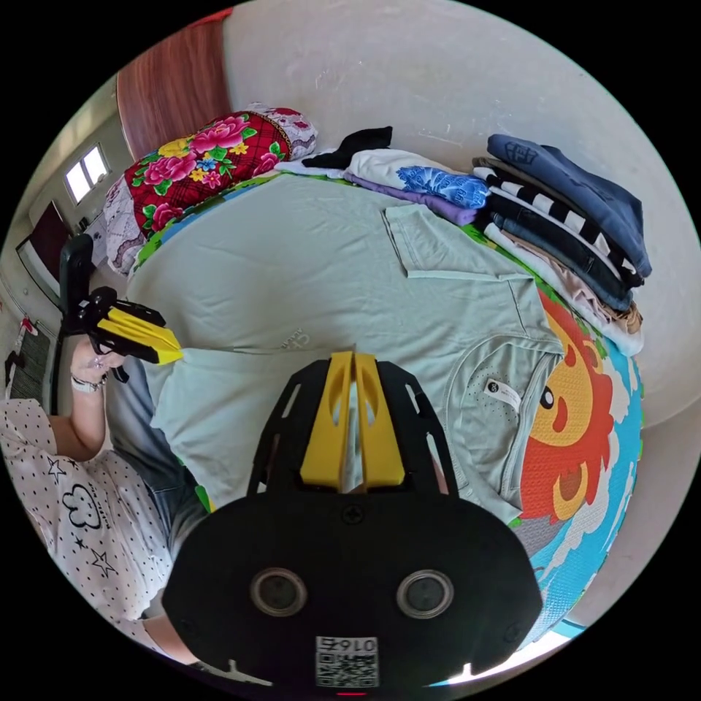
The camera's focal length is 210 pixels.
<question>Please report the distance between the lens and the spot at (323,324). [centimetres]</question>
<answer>Estimated at 29.9 centimetres.</answer>
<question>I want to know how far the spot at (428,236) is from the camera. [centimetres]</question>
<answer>The spot at (428,236) sits about 39.7 centimetres away.</answer>
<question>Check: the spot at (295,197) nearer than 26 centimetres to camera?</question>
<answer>Nope</answer>
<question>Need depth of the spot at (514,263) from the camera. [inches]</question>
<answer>It's 14.2 inches away.</answer>
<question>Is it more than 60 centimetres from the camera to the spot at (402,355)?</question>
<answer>Nope</answer>
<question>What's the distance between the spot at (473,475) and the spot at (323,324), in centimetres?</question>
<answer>My estimate is 28.2 centimetres.</answer>
